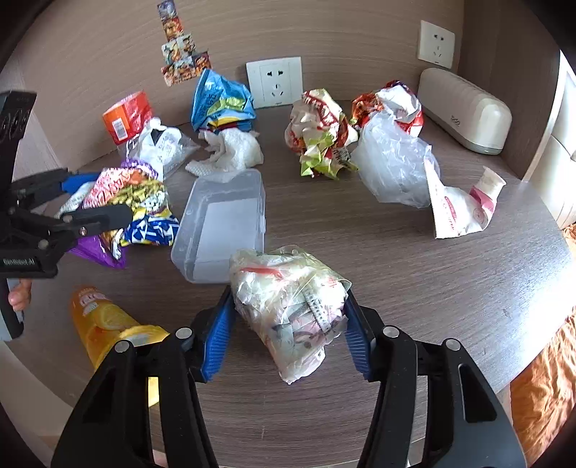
Checking: how far is the spot at (445, 153) from the spot at (225, 209)?
(A) 0.276 m
(B) 0.435 m
(C) 0.686 m
(A)
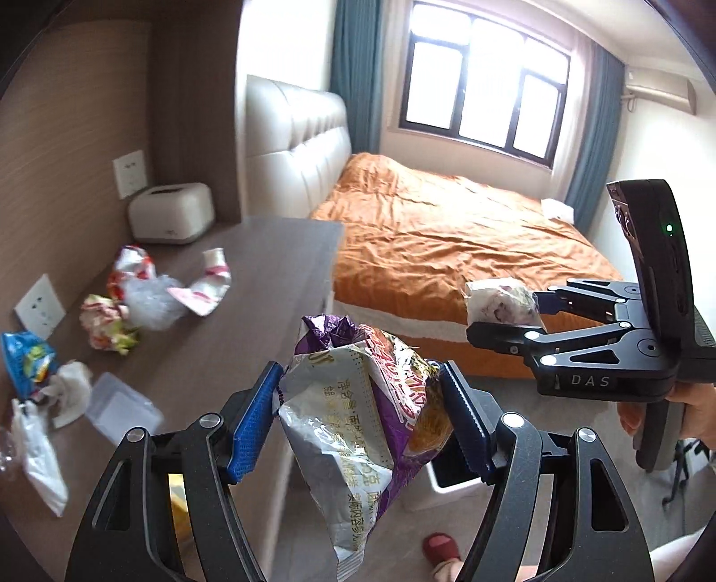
Checking: how far is the spot at (388, 124) from the spot at (198, 407)?
(A) 2.543 m
(B) 0.775 m
(C) 1.404 m
(A)
